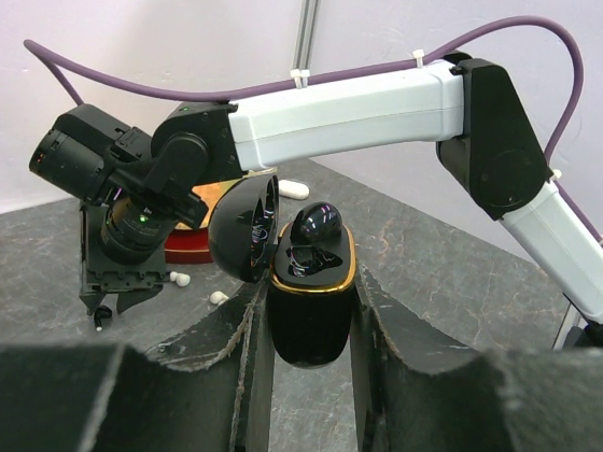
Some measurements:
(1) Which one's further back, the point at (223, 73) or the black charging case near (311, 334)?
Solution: The more distant is the point at (223, 73).
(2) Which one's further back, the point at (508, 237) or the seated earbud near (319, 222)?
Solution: The more distant is the point at (508, 237).
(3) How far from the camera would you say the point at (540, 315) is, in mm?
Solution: Depth: 621 millimetres.
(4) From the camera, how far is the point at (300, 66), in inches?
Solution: The point at (300, 66) sits about 39.6 inches away.
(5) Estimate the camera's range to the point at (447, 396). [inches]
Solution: Roughly 1.7 inches from the viewpoint.
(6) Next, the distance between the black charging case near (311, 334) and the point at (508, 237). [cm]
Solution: They're about 79.5 centimetres apart.
